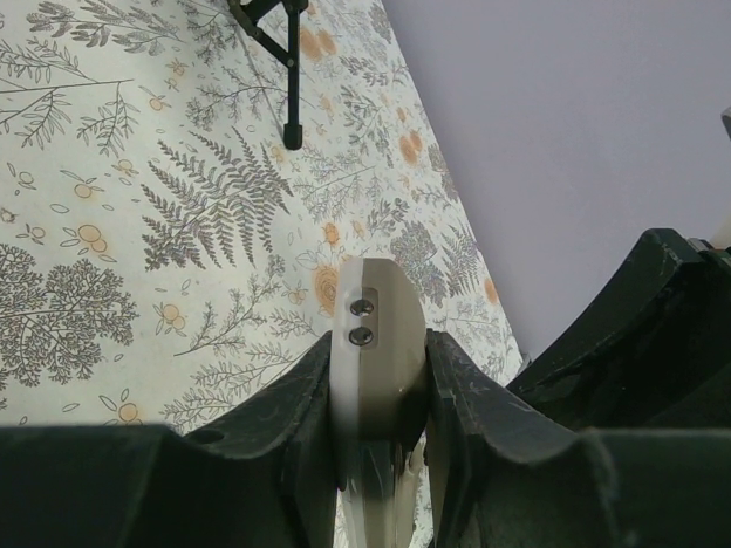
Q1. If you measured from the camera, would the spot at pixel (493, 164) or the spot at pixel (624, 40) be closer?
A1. spot at pixel (624, 40)

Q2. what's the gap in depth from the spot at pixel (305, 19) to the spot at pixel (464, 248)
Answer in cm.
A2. 16.6

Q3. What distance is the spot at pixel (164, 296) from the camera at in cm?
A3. 29.9

